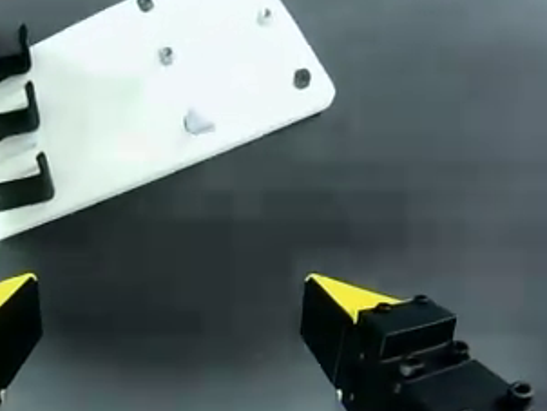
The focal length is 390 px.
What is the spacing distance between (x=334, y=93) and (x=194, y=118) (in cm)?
9.9

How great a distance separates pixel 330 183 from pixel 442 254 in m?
0.09

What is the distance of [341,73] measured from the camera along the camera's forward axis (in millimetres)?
268

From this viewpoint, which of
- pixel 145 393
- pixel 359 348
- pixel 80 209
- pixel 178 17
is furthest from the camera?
pixel 178 17

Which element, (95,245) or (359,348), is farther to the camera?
(95,245)

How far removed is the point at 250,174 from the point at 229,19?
12.5cm

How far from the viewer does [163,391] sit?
0.23m

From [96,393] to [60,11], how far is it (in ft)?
1.08

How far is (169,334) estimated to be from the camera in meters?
0.23

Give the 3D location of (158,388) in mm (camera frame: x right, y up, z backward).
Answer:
(-69, -124, -227)

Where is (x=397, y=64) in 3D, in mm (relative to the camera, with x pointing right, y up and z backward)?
(100, 103, -271)

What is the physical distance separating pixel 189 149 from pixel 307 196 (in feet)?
0.28

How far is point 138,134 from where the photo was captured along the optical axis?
0.826ft

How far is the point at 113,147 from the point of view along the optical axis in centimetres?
25.0

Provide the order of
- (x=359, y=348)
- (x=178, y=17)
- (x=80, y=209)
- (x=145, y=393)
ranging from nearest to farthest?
(x=359, y=348) → (x=145, y=393) → (x=80, y=209) → (x=178, y=17)

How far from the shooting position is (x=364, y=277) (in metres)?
0.24

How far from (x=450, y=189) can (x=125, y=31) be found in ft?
0.91

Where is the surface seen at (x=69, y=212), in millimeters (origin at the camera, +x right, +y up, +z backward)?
(-143, -8, -246)

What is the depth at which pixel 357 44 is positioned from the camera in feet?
0.90

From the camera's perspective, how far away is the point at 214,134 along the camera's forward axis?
0.25 meters

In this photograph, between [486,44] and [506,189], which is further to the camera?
[486,44]

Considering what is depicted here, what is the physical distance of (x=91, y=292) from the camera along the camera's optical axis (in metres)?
0.24

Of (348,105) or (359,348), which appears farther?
(348,105)
